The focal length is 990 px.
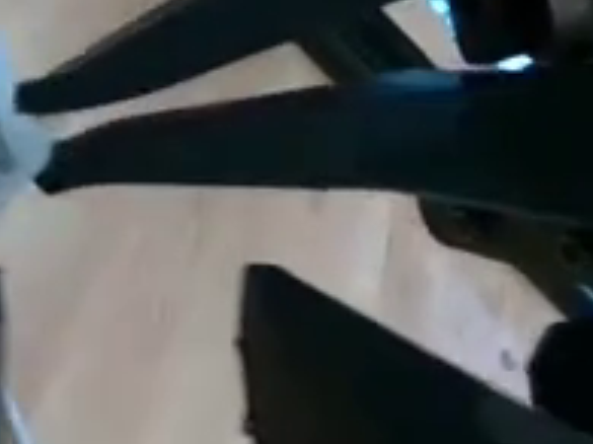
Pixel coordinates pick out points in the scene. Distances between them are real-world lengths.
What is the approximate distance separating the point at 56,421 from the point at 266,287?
0.778 ft

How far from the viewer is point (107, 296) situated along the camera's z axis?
363 mm

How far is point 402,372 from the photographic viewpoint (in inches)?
3.30

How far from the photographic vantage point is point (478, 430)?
0.245 feet

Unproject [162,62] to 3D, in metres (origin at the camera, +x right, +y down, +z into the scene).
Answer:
(-0.016, -0.019, 0.118)

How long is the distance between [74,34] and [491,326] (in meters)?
0.280

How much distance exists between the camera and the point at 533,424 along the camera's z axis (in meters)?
0.077

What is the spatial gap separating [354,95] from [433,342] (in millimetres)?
403

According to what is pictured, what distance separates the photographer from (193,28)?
118 millimetres

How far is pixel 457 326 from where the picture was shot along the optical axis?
21.39 inches

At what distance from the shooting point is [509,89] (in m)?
0.131

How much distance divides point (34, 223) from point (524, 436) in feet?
0.977

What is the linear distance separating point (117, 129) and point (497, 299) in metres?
0.489

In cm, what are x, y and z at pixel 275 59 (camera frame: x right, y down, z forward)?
(-1.2, -8.6, 53.4)

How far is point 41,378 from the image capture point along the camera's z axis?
0.322 m

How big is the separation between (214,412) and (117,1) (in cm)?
19.5

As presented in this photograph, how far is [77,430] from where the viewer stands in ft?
1.069

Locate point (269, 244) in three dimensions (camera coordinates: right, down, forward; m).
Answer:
(-0.014, 0.010, 0.454)
